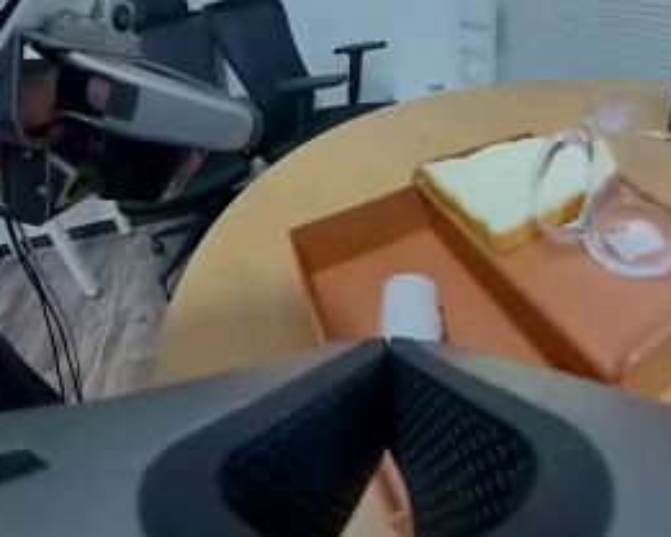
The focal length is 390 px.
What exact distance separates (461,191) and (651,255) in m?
0.139

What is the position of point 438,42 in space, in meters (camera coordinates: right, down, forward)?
(0.486, -1.082, 1.613)

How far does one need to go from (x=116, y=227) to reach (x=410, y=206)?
2.211m

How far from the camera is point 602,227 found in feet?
0.660

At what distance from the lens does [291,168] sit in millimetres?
577

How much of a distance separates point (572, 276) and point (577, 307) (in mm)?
25

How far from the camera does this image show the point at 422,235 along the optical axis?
38.1 cm

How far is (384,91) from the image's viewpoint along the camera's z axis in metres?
1.760

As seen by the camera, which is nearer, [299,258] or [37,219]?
[37,219]

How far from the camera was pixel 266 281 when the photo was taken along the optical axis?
1.277ft

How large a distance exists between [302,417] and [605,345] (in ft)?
0.566

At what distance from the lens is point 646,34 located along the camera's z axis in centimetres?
68.1

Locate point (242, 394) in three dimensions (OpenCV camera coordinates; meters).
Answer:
(-0.020, 0.028, 0.088)

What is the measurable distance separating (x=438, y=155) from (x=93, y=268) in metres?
1.950

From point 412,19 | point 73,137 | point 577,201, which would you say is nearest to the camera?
point 73,137

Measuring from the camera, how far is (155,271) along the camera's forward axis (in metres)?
1.789

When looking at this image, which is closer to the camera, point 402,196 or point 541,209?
point 541,209

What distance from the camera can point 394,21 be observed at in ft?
5.049

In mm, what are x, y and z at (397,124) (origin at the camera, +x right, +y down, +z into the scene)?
(104, -246, 633)

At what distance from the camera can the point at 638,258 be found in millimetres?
196

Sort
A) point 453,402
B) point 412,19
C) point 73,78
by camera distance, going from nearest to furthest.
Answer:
point 453,402, point 73,78, point 412,19

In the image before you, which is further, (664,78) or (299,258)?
(664,78)

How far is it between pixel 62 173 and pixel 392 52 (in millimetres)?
1784
